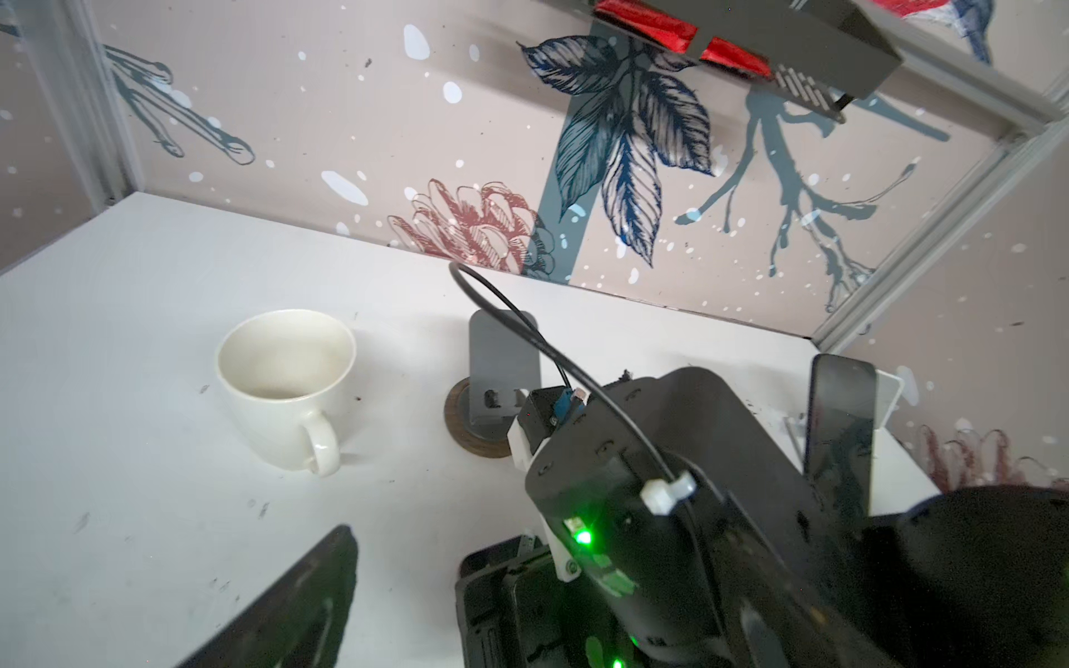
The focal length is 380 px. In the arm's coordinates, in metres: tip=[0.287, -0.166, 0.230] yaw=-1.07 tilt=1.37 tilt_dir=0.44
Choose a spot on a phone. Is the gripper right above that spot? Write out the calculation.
Phone: pixel (837, 467)
Spot straight below the gripper: below the image
Offset right in the image ≈ 0.340 m
Offset up in the image ≈ 0.151 m
Image right, in the arm's axes = (cos(yaw), sin(yaw)) = (cos(-1.07), sin(-1.07)) = (0.480, -0.877)
Image up, in the arm's axes = (-sin(yaw), cos(yaw)) = (0.877, 0.480)
Move = offset right × image right + offset up × image up = 0.340 × (0.480, -0.877) + 0.151 × (0.877, 0.480) = (0.296, -0.226) m
New position = tip + move = (0.287, -0.166) + (0.296, -0.226) = (0.583, -0.392) m
Distance to move = √(0.296² + (-0.226)²) = 0.372 m
Lined up (within 0.02 m)? 0.372 ≥ 0.02, so no
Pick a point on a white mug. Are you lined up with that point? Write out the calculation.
White mug: pixel (287, 355)
Spot straight below the gripper: below the image
Offset right in the image ≈ -0.146 m
Offset up in the image ≈ 0.172 m
Image right, in the arm's axes = (cos(yaw), sin(yaw)) = (cos(-1.07), sin(-1.07)) = (0.480, -0.877)
Image up, in the arm's axes = (-sin(yaw), cos(yaw)) = (0.877, 0.480)
Move = offset right × image right + offset up × image up = -0.146 × (0.480, -0.877) + 0.172 × (0.877, 0.480) = (0.081, 0.211) m
New position = tip + move = (0.287, -0.166) + (0.081, 0.211) = (0.368, 0.045) m
Distance to move = √(0.081² + 0.211²) = 0.226 m
Lined up (within 0.02 m)? 0.226 ≥ 0.02, so no
